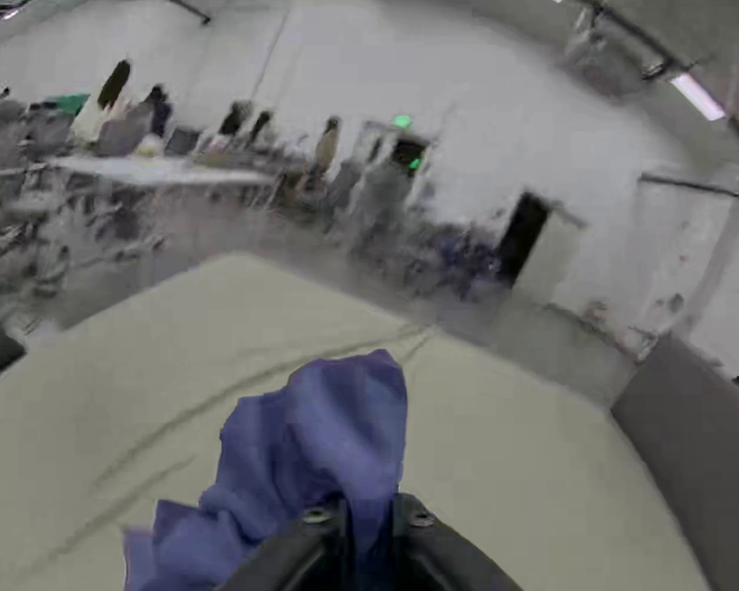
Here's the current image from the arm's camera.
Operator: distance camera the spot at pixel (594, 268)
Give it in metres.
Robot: About 6.39 m
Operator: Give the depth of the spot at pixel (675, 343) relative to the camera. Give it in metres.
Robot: About 1.08 m
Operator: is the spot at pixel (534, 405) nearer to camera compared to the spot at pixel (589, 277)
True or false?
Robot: True
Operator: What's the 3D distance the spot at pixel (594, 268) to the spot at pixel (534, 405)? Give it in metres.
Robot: About 6.90 m
